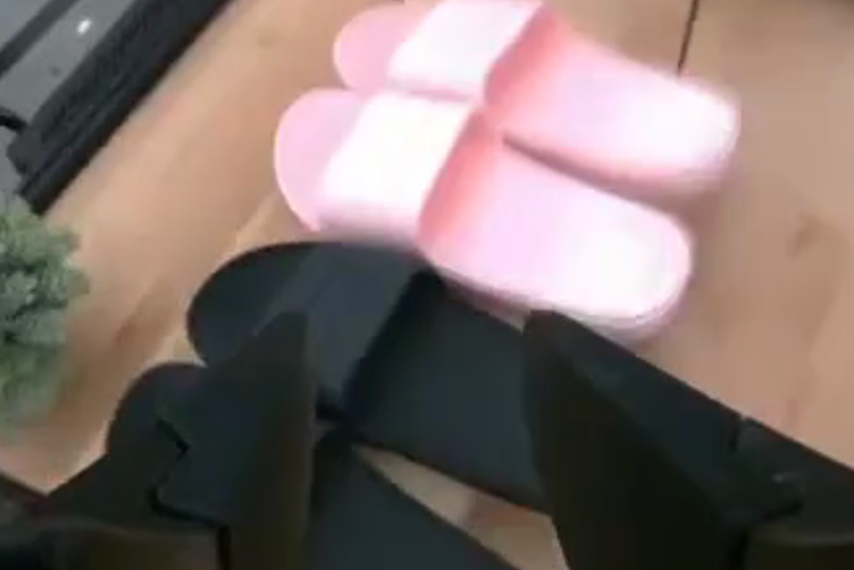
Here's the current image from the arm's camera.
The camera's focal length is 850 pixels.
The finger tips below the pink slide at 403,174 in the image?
yes
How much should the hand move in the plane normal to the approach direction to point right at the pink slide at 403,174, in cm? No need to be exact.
2 cm right, 8 cm down
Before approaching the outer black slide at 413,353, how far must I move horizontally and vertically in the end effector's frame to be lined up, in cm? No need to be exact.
2 cm right, 15 cm down
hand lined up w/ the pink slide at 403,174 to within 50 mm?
no
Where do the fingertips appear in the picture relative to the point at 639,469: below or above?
above
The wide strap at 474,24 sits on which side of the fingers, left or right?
right
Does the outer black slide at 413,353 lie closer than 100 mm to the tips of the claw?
no
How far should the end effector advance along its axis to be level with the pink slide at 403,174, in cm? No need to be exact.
approx. 32 cm
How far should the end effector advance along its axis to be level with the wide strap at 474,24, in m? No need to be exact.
approx. 0.39 m
